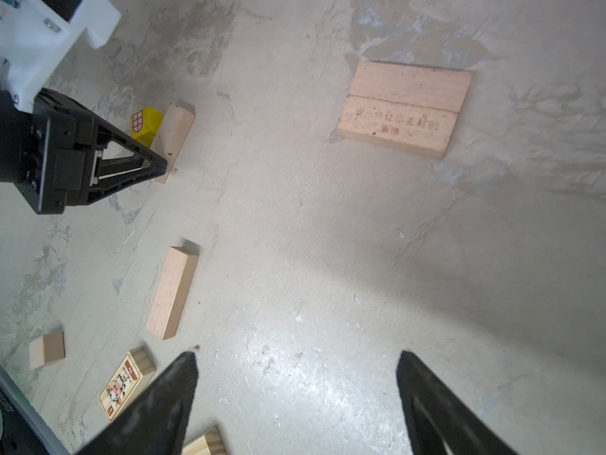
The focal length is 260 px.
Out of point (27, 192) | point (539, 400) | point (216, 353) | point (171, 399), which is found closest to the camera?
point (171, 399)

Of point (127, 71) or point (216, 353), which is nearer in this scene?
point (216, 353)

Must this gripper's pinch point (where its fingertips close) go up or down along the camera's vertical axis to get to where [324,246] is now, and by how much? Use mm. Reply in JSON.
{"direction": "up", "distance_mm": 36}

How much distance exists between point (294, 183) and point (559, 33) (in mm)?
191

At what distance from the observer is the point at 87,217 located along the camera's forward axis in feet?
1.021

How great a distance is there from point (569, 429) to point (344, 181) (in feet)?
0.593

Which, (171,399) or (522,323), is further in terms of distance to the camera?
(522,323)

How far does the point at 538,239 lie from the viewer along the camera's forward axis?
153 mm

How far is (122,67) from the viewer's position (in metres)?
0.320

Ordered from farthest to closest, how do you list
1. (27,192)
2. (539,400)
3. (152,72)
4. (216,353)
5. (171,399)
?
(152,72), (216,353), (27,192), (539,400), (171,399)

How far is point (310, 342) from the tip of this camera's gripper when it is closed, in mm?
104

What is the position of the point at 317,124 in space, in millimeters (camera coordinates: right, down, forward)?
(11, -80, 212)

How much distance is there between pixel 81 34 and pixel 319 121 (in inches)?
6.82

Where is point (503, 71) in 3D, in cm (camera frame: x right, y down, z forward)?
(13.0, -9.5, 16.9)

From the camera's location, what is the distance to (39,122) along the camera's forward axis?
15.3 cm

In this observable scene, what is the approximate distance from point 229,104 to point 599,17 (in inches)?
10.42

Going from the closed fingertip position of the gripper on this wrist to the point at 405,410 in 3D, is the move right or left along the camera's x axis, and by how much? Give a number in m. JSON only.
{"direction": "right", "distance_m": 0.039}

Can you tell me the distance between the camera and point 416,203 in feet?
0.586

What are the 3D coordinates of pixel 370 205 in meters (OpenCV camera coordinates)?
(0.049, -0.015, 0.189)

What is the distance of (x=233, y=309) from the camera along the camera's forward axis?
0.221m

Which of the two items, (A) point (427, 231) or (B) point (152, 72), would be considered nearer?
(A) point (427, 231)

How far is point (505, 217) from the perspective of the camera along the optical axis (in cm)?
16.0

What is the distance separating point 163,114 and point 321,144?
19.5cm

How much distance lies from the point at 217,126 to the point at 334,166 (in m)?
0.130

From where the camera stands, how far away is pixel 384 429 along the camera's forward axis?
0.170 metres

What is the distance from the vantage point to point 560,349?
144 mm

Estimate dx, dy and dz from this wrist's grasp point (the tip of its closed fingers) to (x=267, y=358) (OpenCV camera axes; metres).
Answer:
(-0.025, 0.048, 0.109)
